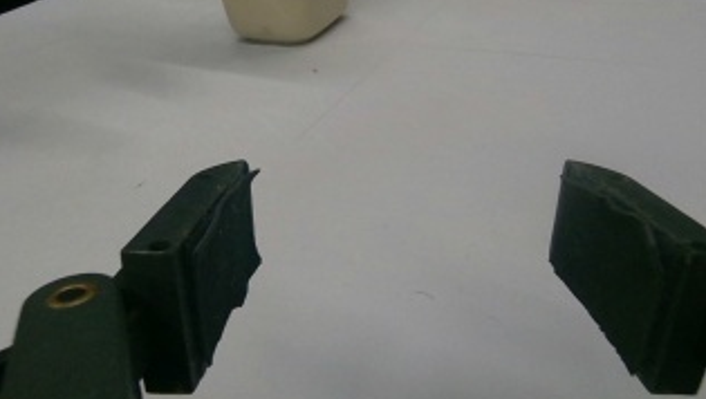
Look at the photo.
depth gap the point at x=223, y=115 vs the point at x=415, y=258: 10.8cm
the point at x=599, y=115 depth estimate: 23.8cm
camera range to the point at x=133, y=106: 32.3cm
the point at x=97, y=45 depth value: 42.7cm
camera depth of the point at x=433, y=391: 14.6cm
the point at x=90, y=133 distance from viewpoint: 30.1cm
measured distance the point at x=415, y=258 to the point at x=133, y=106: 23.4cm
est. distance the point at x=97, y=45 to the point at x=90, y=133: 16.9cm
